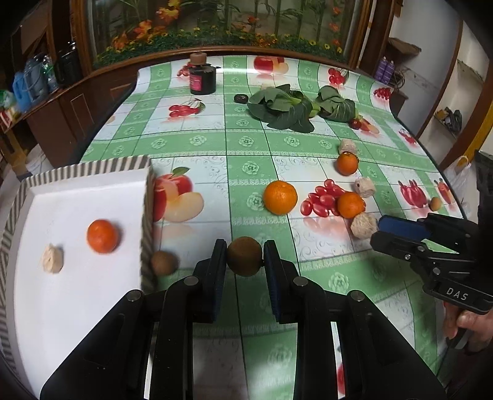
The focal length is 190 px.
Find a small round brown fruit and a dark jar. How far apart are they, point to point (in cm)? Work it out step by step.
Small round brown fruit: at (243, 253), depth ≈ 11.0 cm
Dark jar: at (202, 72), depth ≈ 31.0 cm
Gap across the image ≈ 30.0 cm
Depth gap = 31.0 - 11.0 = 20.0 cm
Distance = sqrt(gap across the image^2 + depth gap^2) = sqrt(30.0^2 + 20.0^2) = 36.1 cm
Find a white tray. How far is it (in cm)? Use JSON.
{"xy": [124, 198], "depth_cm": 18.3}
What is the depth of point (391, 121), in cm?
41.7
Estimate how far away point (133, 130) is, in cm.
26.7
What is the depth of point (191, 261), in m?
0.160
